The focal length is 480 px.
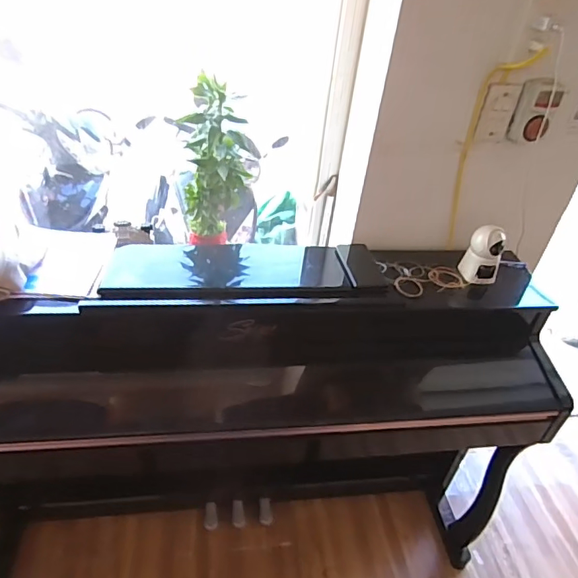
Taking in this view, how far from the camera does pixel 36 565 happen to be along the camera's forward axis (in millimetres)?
1428

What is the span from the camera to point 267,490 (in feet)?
5.22

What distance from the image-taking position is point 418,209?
1.16 metres

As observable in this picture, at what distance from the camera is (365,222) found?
1.15m

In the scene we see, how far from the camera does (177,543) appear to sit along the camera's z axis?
149.0 centimetres

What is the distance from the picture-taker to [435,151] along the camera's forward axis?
3.576ft

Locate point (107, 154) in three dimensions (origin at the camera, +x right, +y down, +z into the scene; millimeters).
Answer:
(-752, -555, 2019)

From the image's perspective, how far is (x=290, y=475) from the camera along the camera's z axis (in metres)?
1.63

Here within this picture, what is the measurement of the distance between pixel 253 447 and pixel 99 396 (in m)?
0.65

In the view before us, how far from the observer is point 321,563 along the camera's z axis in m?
1.50

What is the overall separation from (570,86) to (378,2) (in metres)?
0.44

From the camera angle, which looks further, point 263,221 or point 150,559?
point 263,221

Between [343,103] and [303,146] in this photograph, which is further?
[303,146]

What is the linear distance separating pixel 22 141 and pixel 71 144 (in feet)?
0.58

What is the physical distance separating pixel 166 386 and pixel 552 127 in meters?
1.44

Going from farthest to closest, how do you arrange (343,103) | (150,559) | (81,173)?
(81,173)
(150,559)
(343,103)

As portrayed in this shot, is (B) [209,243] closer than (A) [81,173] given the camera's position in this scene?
Yes

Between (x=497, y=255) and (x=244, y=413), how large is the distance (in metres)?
1.25

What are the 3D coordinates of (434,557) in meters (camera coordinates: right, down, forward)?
(0.467, 0.859, 1.534)

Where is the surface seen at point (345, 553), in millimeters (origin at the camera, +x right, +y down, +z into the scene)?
(181, 842, 1532)

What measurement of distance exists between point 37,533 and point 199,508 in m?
0.49

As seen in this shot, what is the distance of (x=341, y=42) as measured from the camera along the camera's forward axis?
3.674 ft

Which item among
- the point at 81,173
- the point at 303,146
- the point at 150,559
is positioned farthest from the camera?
the point at 303,146
